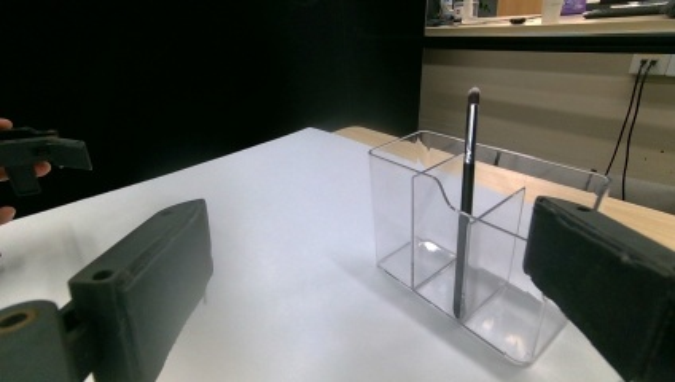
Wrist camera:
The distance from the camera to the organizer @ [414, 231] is 0.226 meters.
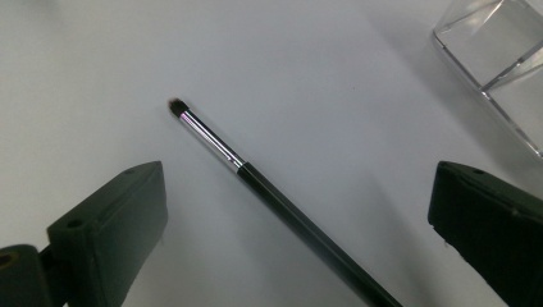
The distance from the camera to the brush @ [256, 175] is 0.125 meters.
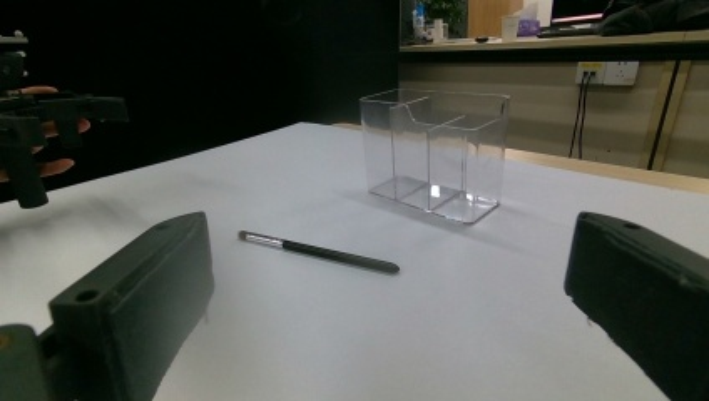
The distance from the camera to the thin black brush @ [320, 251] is 0.288 meters.
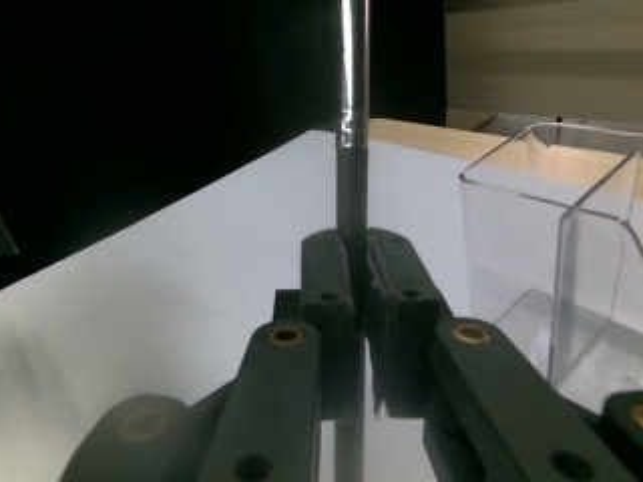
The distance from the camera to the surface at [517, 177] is 0.198 meters.
